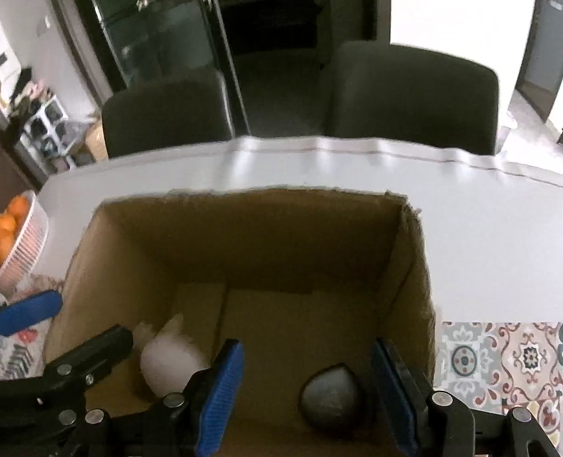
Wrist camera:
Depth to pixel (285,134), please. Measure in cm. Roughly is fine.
About 168 centimeters.

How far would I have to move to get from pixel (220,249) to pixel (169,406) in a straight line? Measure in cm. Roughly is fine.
About 17 centimeters.

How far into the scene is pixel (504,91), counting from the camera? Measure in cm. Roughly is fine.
About 91 centimeters.

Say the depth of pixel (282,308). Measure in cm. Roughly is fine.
About 27 centimeters.

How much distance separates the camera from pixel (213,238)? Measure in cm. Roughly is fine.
About 22 centimeters.

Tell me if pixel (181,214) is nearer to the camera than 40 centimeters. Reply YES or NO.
YES.

